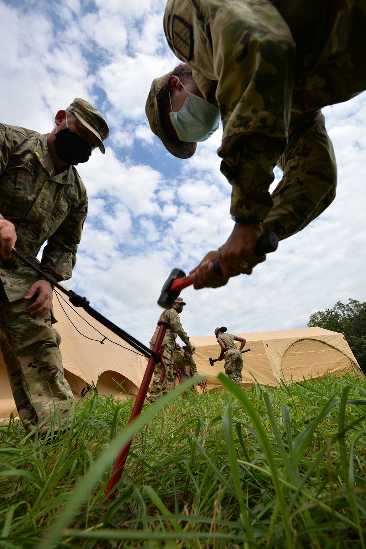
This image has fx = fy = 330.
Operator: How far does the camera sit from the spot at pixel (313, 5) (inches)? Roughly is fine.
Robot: 34 in.
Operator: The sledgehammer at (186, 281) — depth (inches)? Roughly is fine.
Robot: 42 in.
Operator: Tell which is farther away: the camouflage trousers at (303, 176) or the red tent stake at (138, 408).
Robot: The camouflage trousers.
